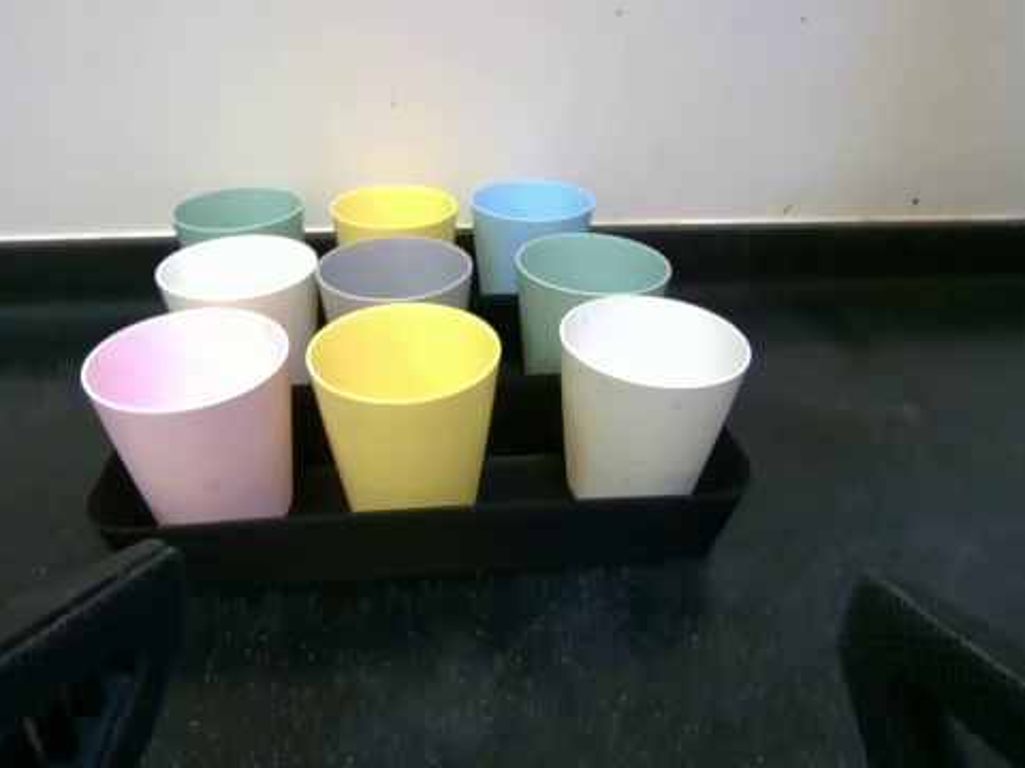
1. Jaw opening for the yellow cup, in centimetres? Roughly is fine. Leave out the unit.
6
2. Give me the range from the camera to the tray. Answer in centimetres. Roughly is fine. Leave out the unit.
27
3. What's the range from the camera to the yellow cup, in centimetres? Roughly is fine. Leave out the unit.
23
